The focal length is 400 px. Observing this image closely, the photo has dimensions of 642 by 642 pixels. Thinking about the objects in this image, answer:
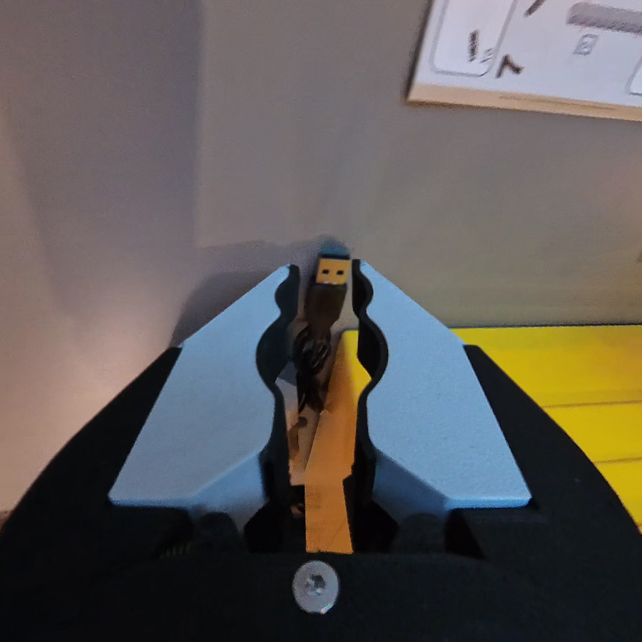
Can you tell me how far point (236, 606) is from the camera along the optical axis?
0.050m

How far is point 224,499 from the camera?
6.9 centimetres

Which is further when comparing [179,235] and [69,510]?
[179,235]

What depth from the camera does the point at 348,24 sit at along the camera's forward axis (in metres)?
0.101

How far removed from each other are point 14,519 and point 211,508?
29 millimetres

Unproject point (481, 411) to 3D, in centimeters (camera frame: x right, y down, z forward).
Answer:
(3.1, 1.7, 7.8)

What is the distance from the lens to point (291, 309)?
13.0 centimetres

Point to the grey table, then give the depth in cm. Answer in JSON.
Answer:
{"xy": [107, 83], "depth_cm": 10.5}

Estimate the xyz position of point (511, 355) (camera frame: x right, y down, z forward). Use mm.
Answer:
(94, 16, 197)

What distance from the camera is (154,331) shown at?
182mm

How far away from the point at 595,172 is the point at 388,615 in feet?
0.532

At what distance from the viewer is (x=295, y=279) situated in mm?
129

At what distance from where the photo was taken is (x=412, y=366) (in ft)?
0.292

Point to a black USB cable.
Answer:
(324, 307)

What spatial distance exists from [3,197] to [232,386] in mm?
104

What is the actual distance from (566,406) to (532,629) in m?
0.154

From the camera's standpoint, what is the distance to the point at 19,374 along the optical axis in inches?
7.61
